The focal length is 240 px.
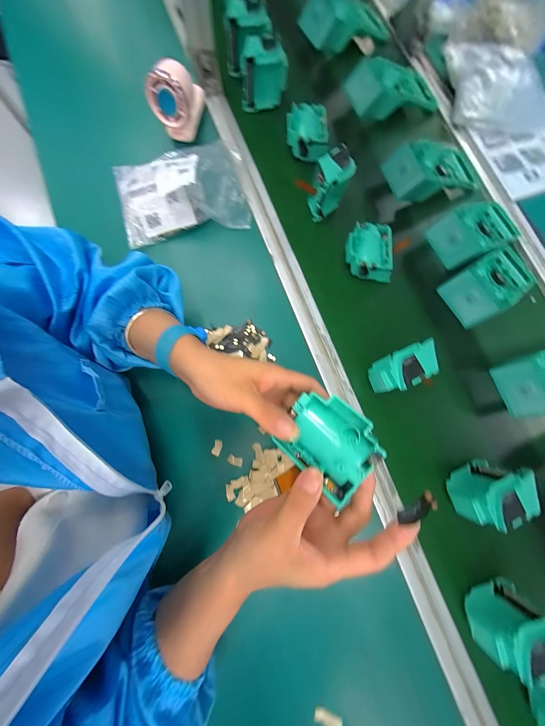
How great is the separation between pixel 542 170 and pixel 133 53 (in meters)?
1.01

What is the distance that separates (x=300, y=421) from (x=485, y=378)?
0.37 meters

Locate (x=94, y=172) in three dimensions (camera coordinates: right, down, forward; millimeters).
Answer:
(-790, -844, 1047)

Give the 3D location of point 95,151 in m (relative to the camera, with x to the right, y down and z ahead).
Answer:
(-0.713, -0.855, 0.954)

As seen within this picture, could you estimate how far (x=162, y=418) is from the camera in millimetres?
337

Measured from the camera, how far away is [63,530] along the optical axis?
0.585 feet

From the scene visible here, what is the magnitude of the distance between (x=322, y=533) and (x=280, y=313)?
0.36m

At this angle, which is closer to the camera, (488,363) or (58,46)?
(488,363)

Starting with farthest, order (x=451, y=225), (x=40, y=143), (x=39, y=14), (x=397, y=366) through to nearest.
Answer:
(x=40, y=143), (x=39, y=14), (x=451, y=225), (x=397, y=366)

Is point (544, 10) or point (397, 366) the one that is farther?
point (544, 10)

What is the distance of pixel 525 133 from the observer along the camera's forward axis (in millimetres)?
478

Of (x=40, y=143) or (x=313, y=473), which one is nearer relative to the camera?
(x=313, y=473)

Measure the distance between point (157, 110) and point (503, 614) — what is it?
2.699ft

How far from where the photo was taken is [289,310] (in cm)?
45.6

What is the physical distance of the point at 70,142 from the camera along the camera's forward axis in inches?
37.41

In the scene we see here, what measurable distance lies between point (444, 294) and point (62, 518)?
1.726 feet

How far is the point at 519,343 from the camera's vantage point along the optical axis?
36.6 cm

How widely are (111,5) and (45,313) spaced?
2.664ft

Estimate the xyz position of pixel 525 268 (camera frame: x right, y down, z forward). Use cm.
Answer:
(43.8, -16.3, 40.8)

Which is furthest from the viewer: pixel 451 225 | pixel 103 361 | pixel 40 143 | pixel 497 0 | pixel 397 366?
pixel 40 143

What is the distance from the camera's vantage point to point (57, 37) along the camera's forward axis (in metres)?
0.64

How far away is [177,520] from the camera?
12.11 inches

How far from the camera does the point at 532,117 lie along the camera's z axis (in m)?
0.47
